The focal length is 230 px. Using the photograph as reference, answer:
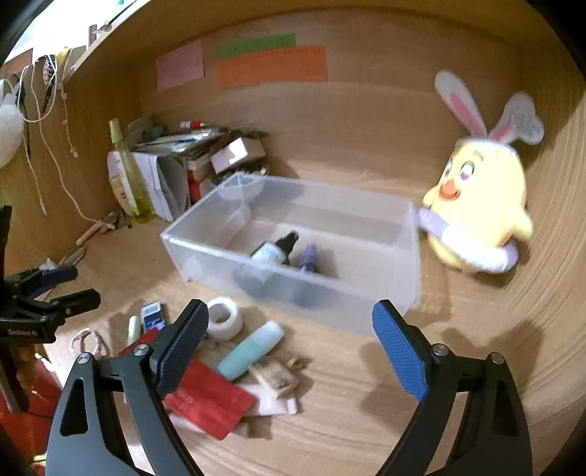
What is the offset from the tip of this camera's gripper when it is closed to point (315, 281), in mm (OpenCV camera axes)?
(19, -8, 41)

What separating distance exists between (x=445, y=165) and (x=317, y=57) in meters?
0.265

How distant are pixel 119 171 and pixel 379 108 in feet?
1.507

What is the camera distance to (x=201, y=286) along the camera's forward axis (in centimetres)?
26.5

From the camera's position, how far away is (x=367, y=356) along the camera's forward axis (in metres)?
0.187

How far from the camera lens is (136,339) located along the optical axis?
190 millimetres

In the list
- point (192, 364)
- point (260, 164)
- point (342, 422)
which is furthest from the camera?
point (260, 164)

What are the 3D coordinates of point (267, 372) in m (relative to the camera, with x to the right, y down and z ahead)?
(-0.018, 0.109, 0.168)

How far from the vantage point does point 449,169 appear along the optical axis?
0.749ft

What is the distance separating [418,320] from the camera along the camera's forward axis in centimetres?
20.8

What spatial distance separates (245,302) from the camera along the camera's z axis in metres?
0.244

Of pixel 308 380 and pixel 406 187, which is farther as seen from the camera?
pixel 406 187

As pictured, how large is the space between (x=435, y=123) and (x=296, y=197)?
251 mm

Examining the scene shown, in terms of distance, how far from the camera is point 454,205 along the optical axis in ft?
0.681

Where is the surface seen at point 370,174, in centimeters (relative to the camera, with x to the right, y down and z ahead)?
(13.9, -11.8, 35.6)

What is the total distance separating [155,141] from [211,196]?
0.721 feet

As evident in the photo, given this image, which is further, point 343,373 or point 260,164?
point 260,164

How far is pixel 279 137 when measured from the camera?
1.229 feet

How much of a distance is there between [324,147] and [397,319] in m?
0.335

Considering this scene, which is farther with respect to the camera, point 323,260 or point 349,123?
point 349,123

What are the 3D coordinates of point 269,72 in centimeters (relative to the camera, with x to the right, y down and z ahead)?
(-3.2, -28.8, 29.9)

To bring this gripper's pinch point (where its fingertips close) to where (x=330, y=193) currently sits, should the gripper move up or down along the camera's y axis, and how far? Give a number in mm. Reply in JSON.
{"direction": "up", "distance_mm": 102}

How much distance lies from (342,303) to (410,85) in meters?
0.319

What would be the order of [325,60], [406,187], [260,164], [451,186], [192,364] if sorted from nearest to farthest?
[192,364] < [451,186] < [325,60] < [406,187] < [260,164]

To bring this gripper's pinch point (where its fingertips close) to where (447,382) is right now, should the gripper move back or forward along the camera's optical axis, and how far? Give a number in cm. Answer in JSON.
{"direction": "back", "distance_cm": 7.9}

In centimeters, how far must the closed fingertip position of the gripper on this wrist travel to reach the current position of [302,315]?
9.8

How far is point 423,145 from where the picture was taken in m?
0.287
